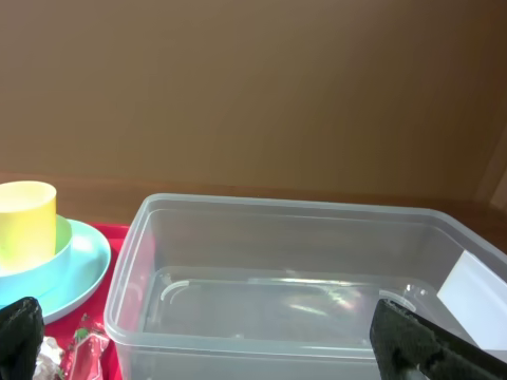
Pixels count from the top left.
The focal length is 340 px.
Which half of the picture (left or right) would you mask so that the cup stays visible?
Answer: right
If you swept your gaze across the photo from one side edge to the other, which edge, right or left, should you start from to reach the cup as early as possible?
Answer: left
